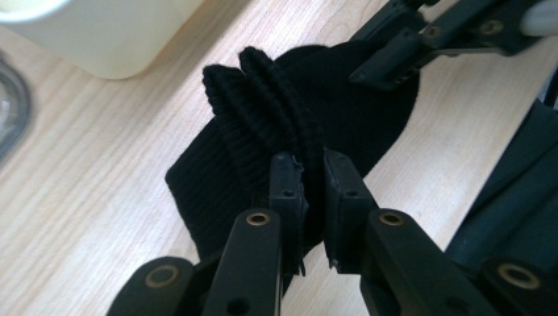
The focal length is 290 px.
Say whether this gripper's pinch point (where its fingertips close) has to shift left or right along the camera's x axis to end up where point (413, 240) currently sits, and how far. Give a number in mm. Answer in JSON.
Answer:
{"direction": "right", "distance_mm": 19}

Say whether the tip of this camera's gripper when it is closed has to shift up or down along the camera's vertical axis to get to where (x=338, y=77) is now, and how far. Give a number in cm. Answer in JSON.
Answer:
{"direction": "up", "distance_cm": 4.5}

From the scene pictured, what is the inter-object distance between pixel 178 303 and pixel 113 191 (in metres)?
0.140

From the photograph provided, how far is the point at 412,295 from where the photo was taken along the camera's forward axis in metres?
0.049

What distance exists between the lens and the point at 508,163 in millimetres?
245

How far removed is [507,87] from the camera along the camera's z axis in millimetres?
188

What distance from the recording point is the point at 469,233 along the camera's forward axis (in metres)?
0.240

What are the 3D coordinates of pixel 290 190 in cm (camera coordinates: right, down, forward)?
(0.4, 0.9, 8.2)

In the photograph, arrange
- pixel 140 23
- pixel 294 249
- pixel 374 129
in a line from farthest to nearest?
pixel 374 129 → pixel 140 23 → pixel 294 249

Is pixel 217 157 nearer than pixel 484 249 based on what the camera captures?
Yes

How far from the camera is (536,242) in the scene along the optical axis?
0.759 feet

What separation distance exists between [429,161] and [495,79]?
2.90 inches

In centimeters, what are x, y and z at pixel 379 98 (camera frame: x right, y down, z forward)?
(5.4, -3.2, 15.2)

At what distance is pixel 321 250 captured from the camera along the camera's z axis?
0.557 ft

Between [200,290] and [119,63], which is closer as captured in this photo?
[200,290]

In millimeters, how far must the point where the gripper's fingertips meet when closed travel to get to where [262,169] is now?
20

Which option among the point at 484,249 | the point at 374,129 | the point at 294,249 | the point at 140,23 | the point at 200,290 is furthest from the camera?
the point at 484,249

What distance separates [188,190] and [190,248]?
0.129ft

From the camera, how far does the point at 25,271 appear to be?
0.522 feet

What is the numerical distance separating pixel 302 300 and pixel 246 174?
0.091 m

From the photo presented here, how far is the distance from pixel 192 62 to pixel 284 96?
0.088 m

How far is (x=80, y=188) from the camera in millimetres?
165

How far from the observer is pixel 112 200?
16.5 cm

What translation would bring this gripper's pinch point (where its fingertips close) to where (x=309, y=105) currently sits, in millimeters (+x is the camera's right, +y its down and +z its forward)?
(5, -31, 23)

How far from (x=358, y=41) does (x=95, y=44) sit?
0.391 ft

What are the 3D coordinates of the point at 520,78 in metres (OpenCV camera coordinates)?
(0.162, -0.053, 0.189)

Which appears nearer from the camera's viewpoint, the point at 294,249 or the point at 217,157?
the point at 294,249
